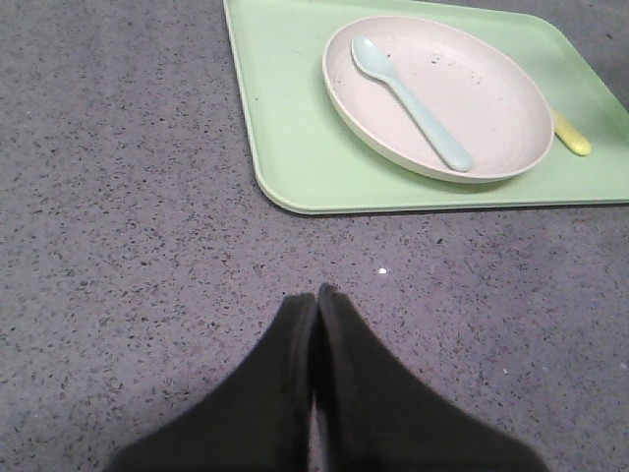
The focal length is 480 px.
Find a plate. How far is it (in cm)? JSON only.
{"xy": [473, 88], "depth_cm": 44.7}
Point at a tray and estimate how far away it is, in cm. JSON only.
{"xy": [313, 167], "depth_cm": 34.8}
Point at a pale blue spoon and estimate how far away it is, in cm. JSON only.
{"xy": [371, 61], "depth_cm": 42.3}
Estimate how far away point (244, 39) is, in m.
0.420
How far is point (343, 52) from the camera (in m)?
0.421
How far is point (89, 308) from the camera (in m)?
0.253
